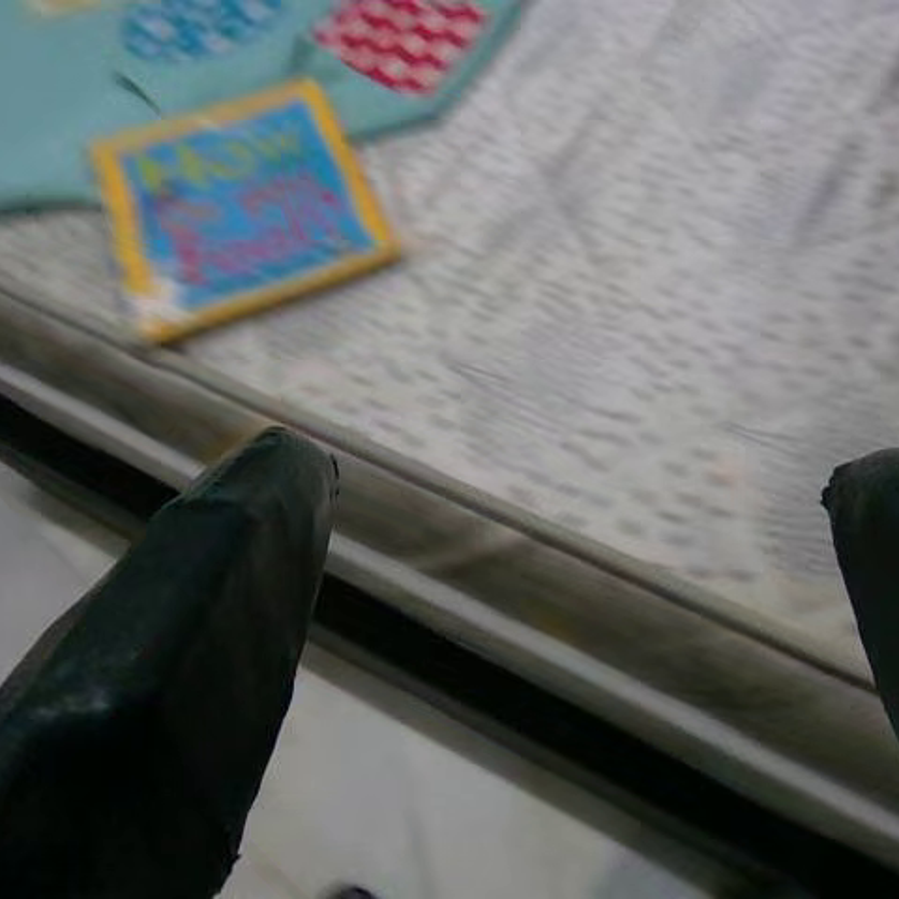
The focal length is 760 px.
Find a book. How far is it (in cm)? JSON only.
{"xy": [240, 201], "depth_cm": 48.3}
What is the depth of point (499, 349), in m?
0.410
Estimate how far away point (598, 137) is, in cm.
49.0
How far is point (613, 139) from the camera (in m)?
0.487
